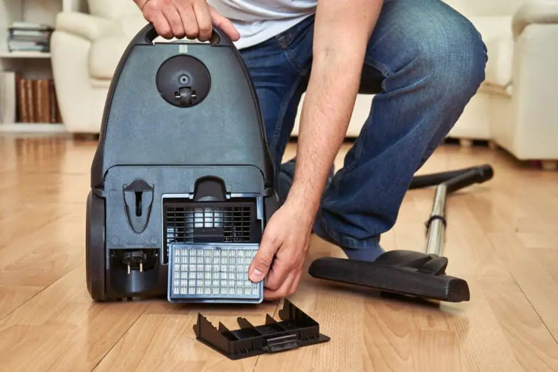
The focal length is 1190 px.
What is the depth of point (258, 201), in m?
1.73
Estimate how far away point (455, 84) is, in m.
1.85
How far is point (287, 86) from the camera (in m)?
2.12
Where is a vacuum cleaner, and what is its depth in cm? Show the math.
Location: (179, 175)
Endpoints: (170, 300), (188, 41)
Span in the image = √((188 − 170)² + (300 − 41)²) = 260 px
Physical span ≈ 37.5 cm
Depth = focal length × physical span ÷ span in the image = 1190 × 37.5 ÷ 260 = 171.6 cm
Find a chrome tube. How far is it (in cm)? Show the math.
Location: (437, 222)
Endpoints: (433, 253), (442, 183)
Span in the image = √((442 − 433)² + (253 − 183)²) = 71 px
Physical span ≈ 13.3 cm
Depth = focal length × physical span ÷ span in the image = 1190 × 13.3 ÷ 71 = 222.9 cm
